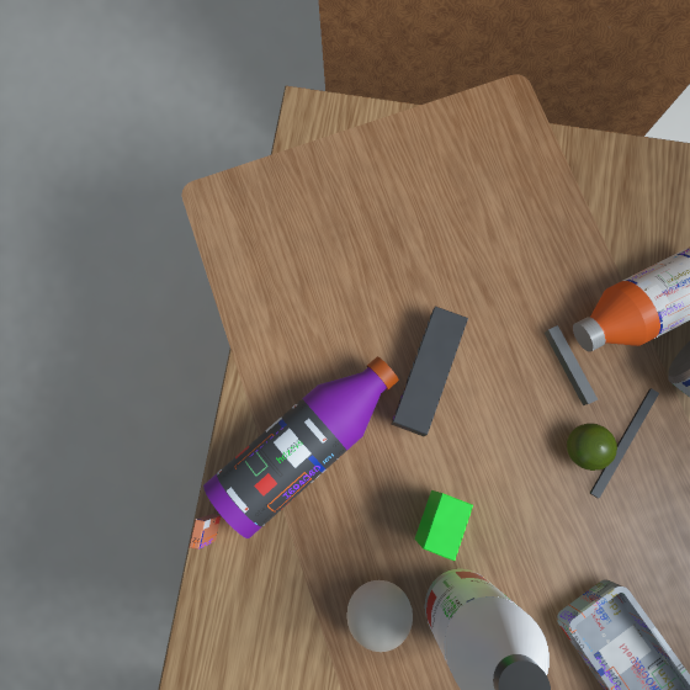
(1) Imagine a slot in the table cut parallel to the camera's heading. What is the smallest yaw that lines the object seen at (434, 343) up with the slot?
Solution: 25°
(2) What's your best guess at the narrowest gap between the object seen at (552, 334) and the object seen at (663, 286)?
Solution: 0.9 centimeters
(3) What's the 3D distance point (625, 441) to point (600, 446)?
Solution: 5.5 centimeters
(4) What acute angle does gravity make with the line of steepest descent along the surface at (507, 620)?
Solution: 26°
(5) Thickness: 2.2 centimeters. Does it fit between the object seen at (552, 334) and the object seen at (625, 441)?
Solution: yes
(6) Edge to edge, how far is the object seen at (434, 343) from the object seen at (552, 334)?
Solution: 8.0 centimeters
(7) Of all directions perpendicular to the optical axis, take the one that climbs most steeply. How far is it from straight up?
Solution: 78°
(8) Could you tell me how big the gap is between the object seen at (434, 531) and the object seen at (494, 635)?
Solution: 1.9 centimeters
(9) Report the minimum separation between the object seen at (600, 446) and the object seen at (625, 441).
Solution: 0.9 centimeters
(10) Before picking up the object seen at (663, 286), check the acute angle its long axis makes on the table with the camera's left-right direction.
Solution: 27°
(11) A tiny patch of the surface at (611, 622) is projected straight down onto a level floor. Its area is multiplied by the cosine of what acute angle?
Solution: 0°
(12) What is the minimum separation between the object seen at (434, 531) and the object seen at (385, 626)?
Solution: 4.1 centimeters
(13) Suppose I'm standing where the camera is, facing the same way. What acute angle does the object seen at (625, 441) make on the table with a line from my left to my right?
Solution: 56°
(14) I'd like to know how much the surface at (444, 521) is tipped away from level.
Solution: 0°
